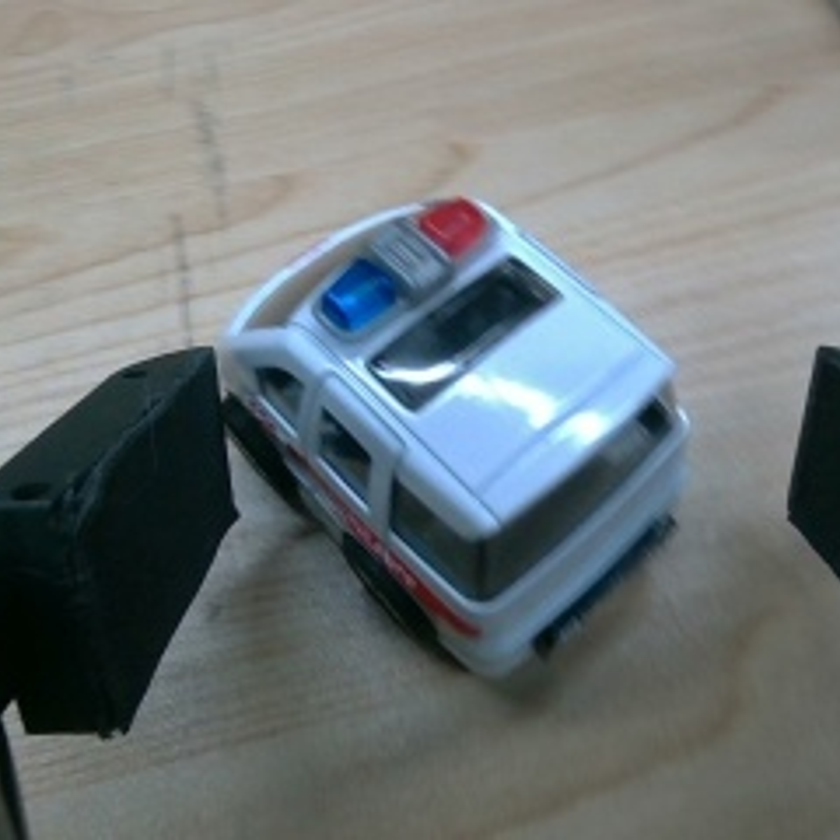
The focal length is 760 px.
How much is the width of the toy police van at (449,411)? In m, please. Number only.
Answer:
0.058
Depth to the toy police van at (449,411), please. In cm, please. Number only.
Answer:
8.7
